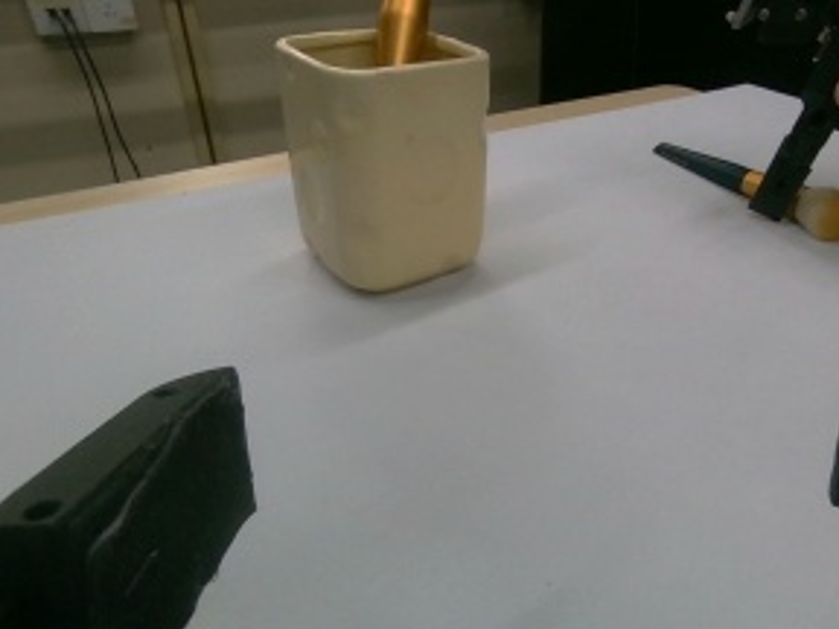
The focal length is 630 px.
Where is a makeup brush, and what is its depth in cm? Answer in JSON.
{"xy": [822, 211], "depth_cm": 38.4}
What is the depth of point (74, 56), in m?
1.187
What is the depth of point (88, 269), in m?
0.336
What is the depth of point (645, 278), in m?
0.347
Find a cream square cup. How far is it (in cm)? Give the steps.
Pixel: (385, 123)
Opposite edges: (383, 68), (383, 289)
Size in pixels = 289 - 68 = 221 px
Real size ≈ 10.2 cm
Depth = focal length × real size / size in pixels = 630 × 10.2 / 221 = 29.1 cm
